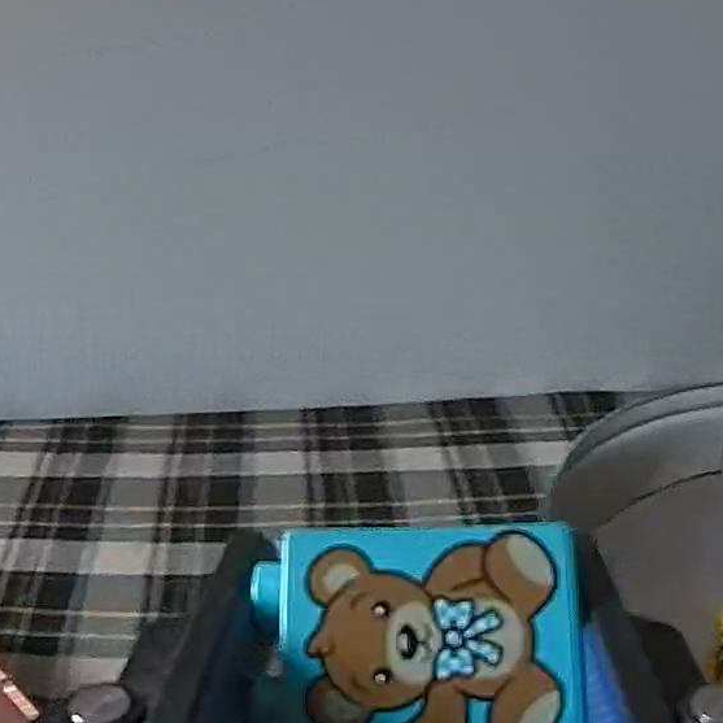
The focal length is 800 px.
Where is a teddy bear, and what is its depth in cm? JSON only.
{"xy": [443, 643], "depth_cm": 9.6}
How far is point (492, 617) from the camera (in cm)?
9.7
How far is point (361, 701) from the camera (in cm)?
9.2
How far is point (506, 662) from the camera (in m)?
0.095
